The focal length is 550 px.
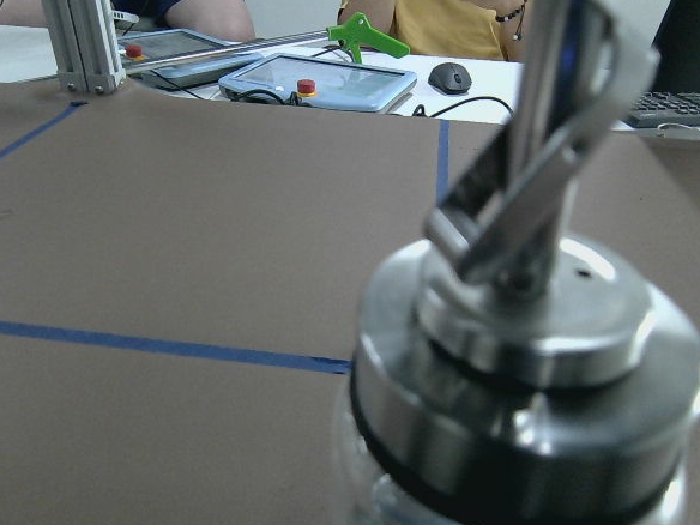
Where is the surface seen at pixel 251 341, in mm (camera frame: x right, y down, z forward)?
(-57, 45, 319)

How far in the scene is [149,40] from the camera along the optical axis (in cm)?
114.9

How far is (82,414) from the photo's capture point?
0.272m

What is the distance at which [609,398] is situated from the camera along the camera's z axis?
113 millimetres

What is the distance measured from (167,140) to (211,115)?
8.1 cm

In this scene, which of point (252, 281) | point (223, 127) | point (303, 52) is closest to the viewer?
point (252, 281)

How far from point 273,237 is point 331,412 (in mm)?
170

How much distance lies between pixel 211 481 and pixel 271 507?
0.099 feet

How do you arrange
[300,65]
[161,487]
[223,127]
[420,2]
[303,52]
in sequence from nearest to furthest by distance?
[161,487] < [223,127] < [300,65] < [303,52] < [420,2]

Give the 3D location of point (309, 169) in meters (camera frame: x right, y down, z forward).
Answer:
(-0.037, -0.085, 0.510)

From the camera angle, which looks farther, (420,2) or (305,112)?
(420,2)

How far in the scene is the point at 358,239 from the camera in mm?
413

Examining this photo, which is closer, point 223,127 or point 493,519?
point 493,519

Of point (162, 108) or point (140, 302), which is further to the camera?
point (162, 108)

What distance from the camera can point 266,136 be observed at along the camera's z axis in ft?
1.874

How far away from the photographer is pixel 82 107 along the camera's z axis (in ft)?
2.023

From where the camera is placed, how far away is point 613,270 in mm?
128

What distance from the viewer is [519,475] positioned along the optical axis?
0.109m

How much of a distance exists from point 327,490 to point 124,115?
50.2 cm

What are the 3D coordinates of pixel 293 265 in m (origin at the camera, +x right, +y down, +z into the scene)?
(-0.039, 0.002, 0.382)

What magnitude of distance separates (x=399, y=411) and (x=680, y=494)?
18.7cm

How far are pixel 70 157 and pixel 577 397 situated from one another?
20.25 inches

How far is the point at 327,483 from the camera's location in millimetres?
244
